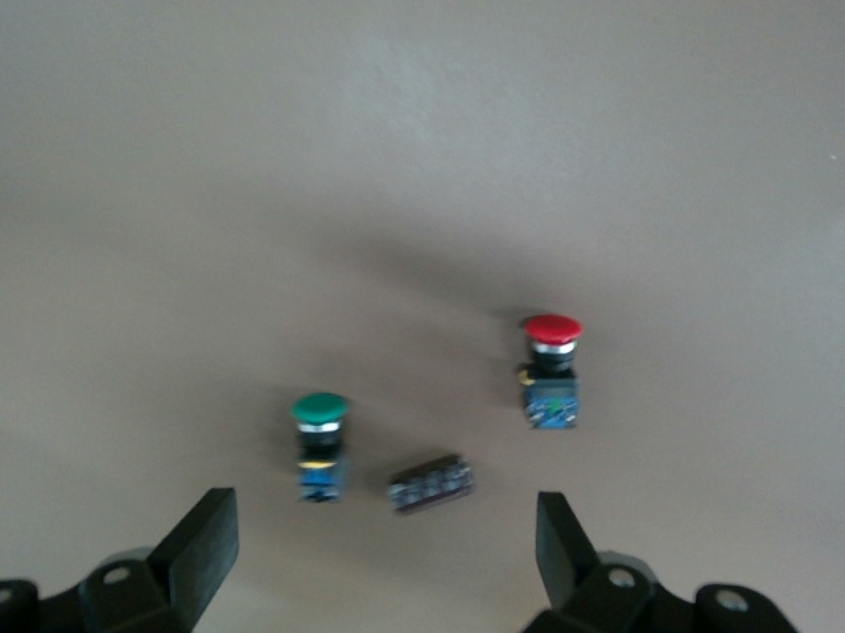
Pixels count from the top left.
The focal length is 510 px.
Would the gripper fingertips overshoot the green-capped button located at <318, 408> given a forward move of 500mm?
Yes.
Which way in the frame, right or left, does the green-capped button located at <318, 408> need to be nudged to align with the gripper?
Right.
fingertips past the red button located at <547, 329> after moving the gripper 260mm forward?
Yes.
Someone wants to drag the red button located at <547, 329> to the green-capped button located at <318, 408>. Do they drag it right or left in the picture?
Left.
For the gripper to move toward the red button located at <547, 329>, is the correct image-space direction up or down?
Up.
